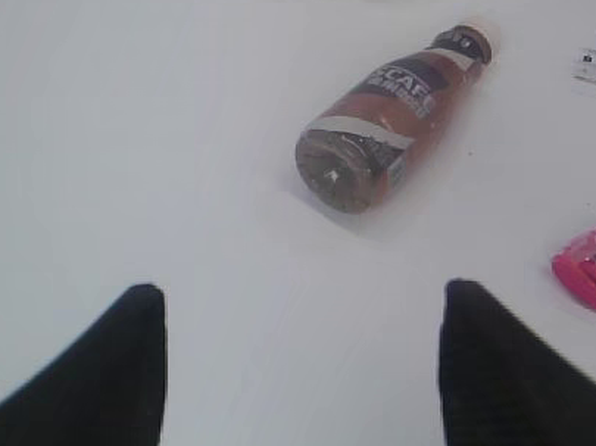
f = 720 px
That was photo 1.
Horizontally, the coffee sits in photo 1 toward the right.
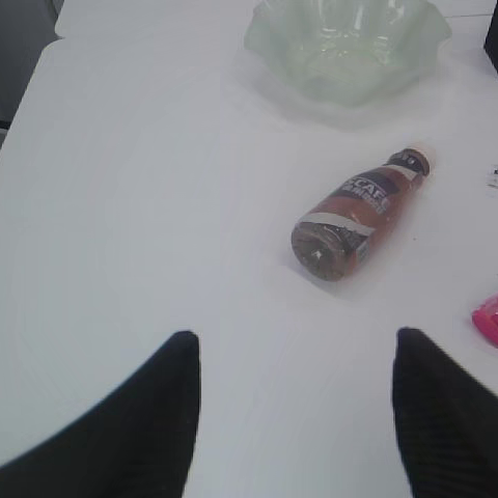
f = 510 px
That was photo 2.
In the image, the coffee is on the right.
